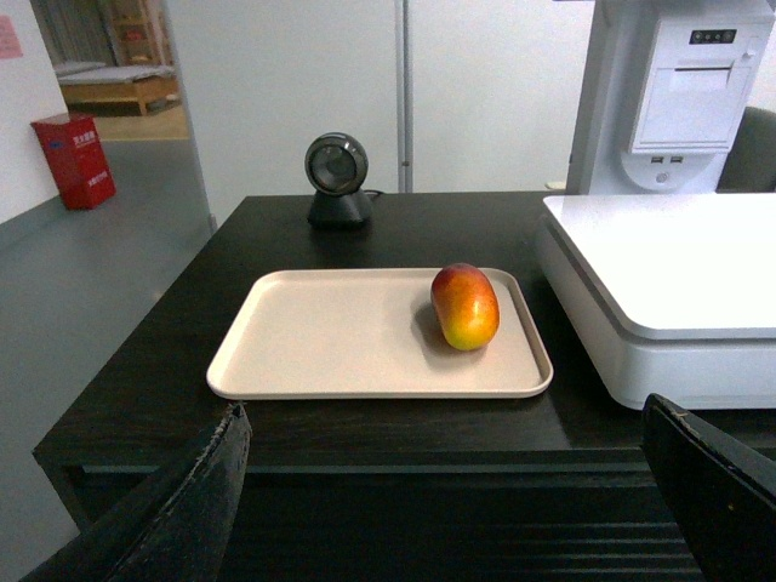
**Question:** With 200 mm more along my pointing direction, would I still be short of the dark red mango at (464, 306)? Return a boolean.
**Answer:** True

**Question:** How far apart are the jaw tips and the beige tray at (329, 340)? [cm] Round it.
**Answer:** 39 cm

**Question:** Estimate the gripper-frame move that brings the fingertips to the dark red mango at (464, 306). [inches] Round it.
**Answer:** 2 in right, then 6 in down, then 12 in forward

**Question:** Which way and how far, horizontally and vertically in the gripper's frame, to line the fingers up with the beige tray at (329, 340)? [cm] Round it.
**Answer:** 8 cm left, then 21 cm down

